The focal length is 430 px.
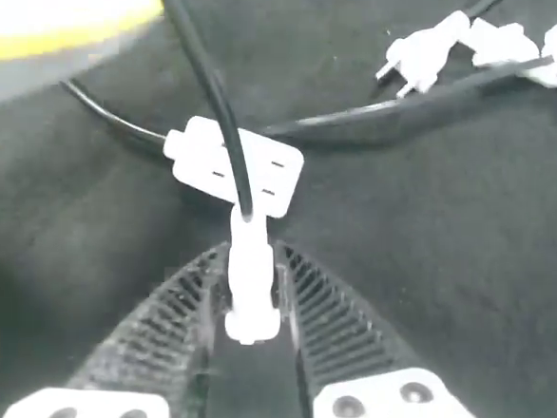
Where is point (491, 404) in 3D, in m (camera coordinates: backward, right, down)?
(-0.195, 0.095, 0.087)

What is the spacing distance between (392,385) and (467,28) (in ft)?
0.569

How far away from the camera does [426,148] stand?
0.198 meters

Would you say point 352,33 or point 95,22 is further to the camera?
point 352,33

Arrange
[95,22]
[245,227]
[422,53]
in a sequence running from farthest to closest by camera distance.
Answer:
[422,53] > [245,227] > [95,22]

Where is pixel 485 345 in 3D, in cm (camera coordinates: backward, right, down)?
(-19.6, 9.3, 6.1)

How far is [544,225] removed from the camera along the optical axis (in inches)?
7.85

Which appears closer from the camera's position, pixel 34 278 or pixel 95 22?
pixel 95 22

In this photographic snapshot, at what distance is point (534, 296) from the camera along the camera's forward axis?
198 mm

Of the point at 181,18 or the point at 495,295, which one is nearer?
the point at 181,18

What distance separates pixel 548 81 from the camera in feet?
0.638

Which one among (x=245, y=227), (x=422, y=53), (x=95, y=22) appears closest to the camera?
(x=95, y=22)

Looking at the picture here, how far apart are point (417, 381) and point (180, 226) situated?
135mm

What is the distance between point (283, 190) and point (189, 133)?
45 millimetres

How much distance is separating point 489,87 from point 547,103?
0.093 ft

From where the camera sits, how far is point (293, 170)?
0.165 metres

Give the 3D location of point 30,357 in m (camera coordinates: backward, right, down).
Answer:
(-0.188, -0.107, 0.064)

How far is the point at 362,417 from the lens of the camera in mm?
74

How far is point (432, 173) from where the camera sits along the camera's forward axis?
19.8cm

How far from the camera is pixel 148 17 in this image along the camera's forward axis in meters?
0.105

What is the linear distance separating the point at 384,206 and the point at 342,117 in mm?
45

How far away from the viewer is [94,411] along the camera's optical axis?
0.239 feet

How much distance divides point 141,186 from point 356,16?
0.415 feet
